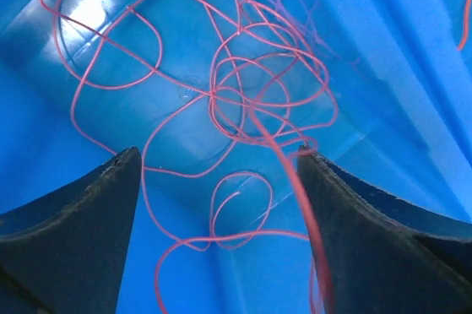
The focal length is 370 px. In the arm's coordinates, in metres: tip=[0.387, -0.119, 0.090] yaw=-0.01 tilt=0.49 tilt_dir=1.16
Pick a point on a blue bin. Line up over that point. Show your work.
Blue bin: at (455, 128)
Spot straight below the gripper: (192, 87)
Error right in the picture ~ 0.079 m
Error up in the picture ~ 0.020 m (measured in the arm's xy plane; from this camera angle, the point appears below the landing spot)
Picture right, in the arm's axes = (cos(yaw), sin(yaw)) = (cos(-0.01), sin(-0.01)) = (1.000, -0.010)
Picture up, in the arm's axes = (-sin(yaw), cos(yaw)) = (0.010, 1.000)
Move = error right * picture right + error up * picture up = 0.079 * (1.000, -0.010) + 0.020 * (0.010, 1.000) = (0.079, 0.019) m
Target = tip + move = (0.387, -0.119) + (0.079, 0.019) = (0.466, -0.100) m
Distance to move = sqrt(0.079**2 + 0.019**2) = 0.081 m
Lined up already (within 0.02 m)? 0.081 >= 0.02, so no
